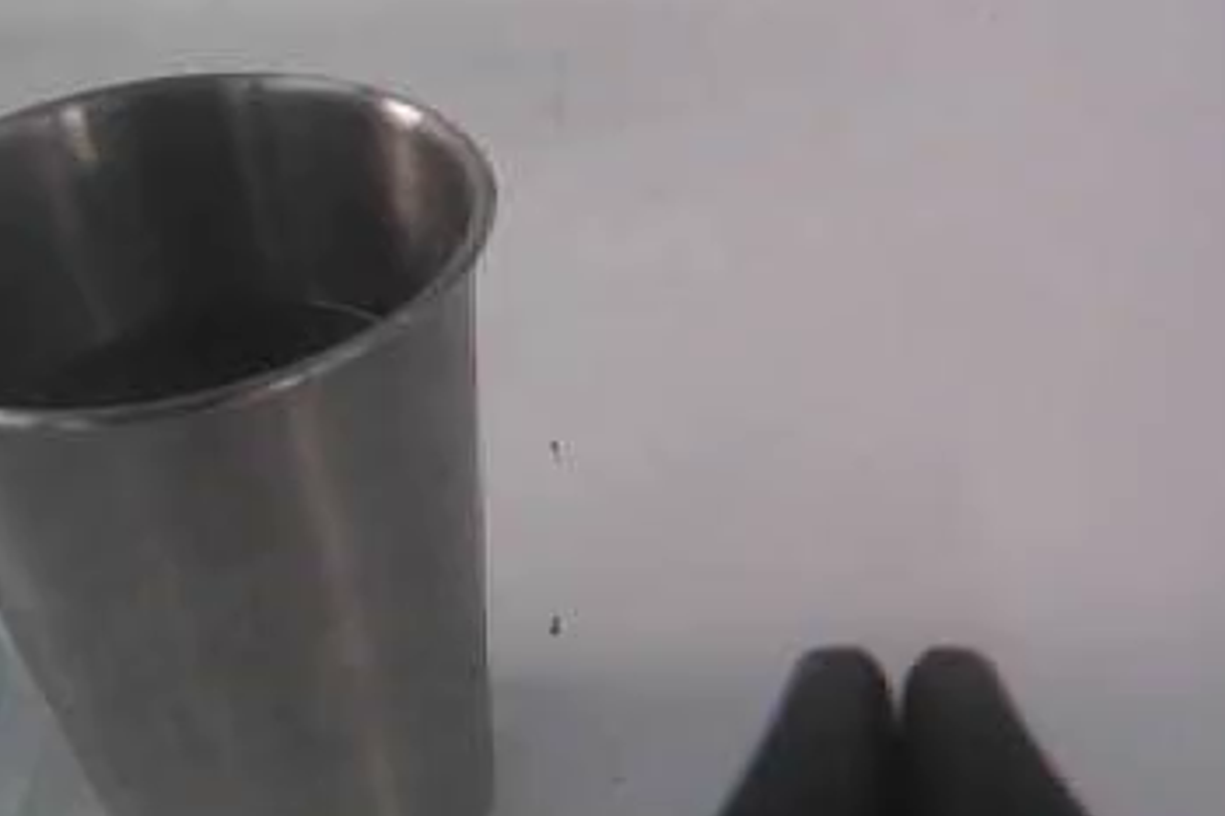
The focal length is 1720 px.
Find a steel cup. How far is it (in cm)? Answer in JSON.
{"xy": [197, 481], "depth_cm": 22.2}
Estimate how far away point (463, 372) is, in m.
0.256
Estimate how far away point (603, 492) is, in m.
0.394
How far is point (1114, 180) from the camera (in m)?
0.516
